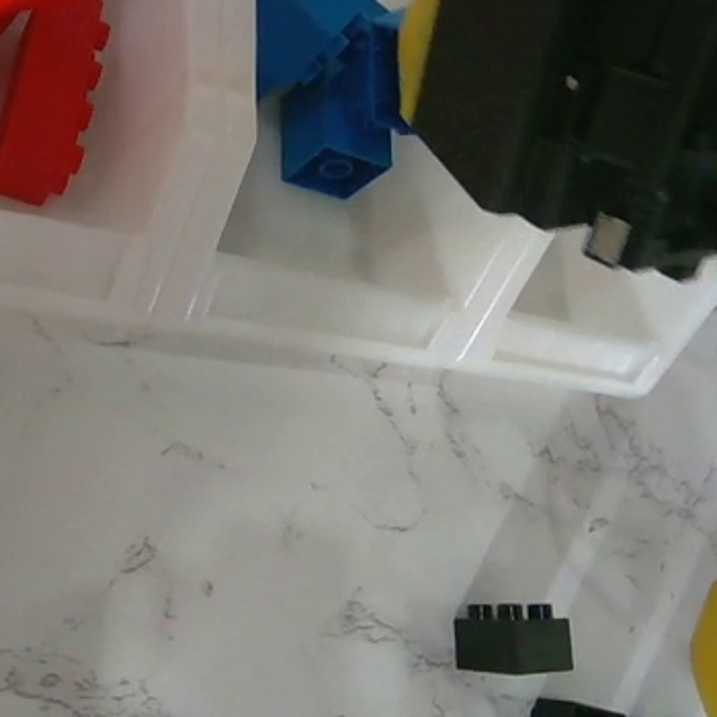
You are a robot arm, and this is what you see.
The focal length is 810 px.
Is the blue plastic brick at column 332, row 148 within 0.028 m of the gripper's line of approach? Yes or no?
Yes.
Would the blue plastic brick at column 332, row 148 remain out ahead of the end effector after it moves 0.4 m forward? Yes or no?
No.
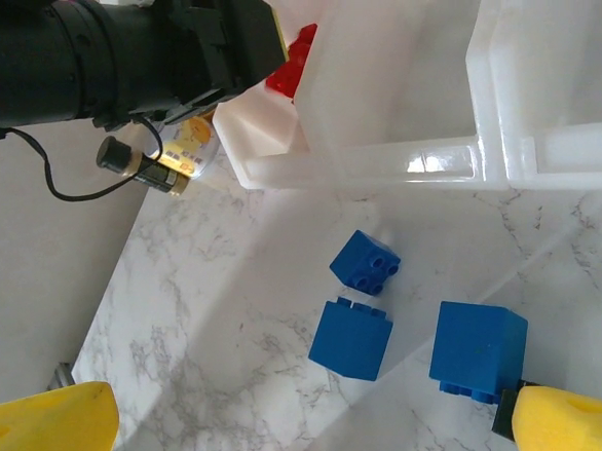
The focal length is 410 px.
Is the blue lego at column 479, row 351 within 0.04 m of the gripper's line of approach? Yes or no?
No.
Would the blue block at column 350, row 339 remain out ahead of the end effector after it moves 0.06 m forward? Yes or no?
Yes.
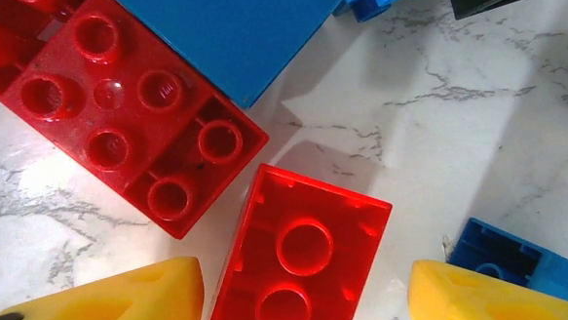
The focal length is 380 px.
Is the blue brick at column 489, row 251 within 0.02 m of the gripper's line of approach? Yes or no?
No.
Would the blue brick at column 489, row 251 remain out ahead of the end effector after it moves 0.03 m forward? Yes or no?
No.
